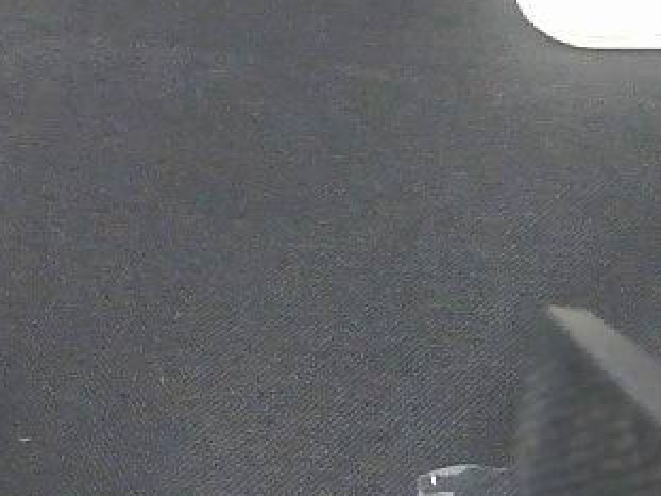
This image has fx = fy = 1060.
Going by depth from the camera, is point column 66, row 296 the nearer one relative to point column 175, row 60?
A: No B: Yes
B
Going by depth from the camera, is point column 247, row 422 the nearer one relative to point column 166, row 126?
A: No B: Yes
B
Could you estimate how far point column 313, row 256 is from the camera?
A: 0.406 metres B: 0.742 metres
A
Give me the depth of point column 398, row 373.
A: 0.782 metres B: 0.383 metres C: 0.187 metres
B
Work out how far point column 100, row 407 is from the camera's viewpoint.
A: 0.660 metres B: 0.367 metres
B
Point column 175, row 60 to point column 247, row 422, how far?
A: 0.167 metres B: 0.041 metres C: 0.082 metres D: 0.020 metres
A
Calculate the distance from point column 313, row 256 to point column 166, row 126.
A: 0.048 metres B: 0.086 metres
B
